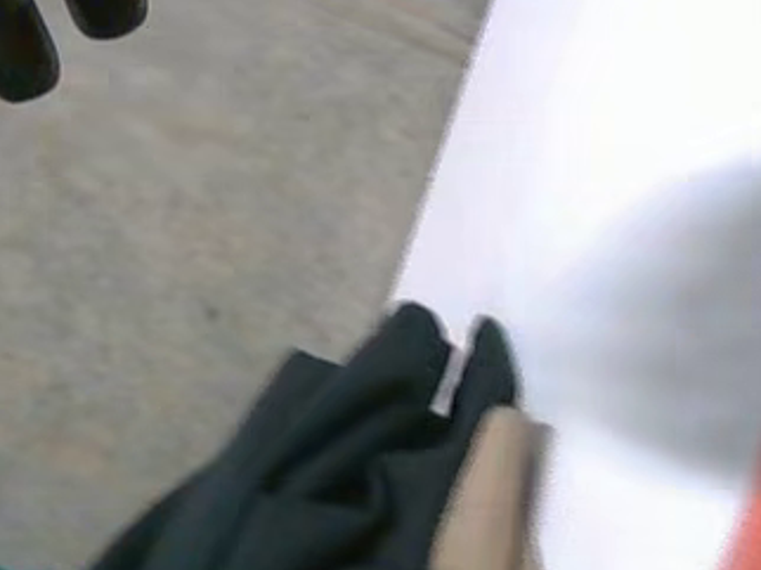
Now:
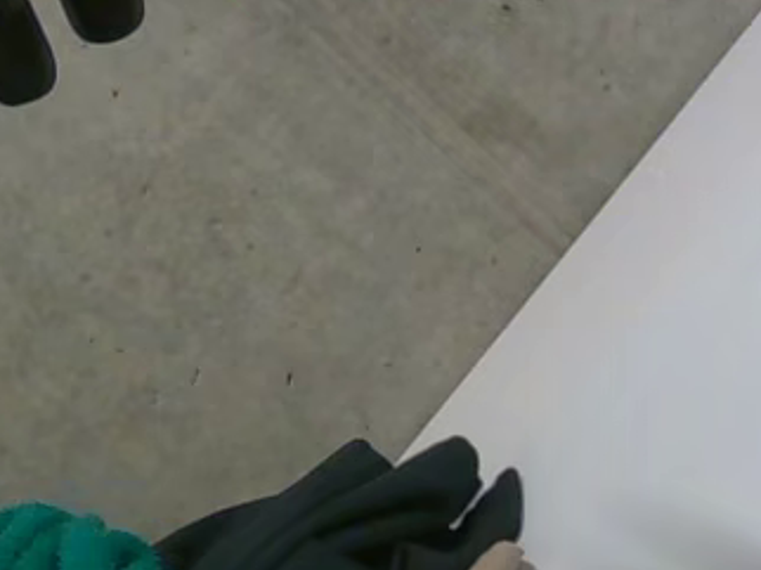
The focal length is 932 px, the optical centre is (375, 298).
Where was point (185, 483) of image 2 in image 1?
[142, 474]
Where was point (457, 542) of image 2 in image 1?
[444, 431]
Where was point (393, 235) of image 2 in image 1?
[268, 109]
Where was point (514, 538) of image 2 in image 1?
[509, 399]
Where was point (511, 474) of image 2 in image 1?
[487, 322]
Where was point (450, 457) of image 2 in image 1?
[404, 331]
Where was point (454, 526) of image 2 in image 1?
[441, 412]
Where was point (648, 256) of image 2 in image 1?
[561, 11]
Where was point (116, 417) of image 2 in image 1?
[33, 431]
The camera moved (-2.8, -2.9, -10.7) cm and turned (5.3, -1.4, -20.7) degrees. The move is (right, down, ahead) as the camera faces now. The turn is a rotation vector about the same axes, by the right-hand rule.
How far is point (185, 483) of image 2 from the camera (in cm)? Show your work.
Match in image 1: (142, 474)
Lens distortion: small
With the camera's turn undone = (142, 474) rotated by (-5.3, 1.4, 20.7) degrees = (99, 470)
Shift in x = 99 - 185 = -86 px
Pixels from centre = 99 - 375 = -276 px
Depth = (focal length · move right - pixels from centre · move ahead) / shift = (932 · (-2.8) - (-276) · (-10.7)) / (-86) = (-2609.6 - 2953.2) / (-86) = -5562.8 / (-86) = 64.7 cm
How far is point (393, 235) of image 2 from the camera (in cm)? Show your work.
Match in image 1: (268, 109)
Lens distortion: small
With the camera's turn undone = (268, 109) rotated by (-5.3, 1.4, 20.7) degrees = (349, 175)
Shift in y = 175 - 235 = -60 px
Pixels from centre = 175 - 298 = -123 px
Depth = (focal length · move down - pixels from centre · move ahead) / shift = (932 · (-2.9) - (-123) · (-10.7)) / (-60) = (-2702.8 - 1316.1) / (-60) = -4018.9 / (-60) = 67.0 cm
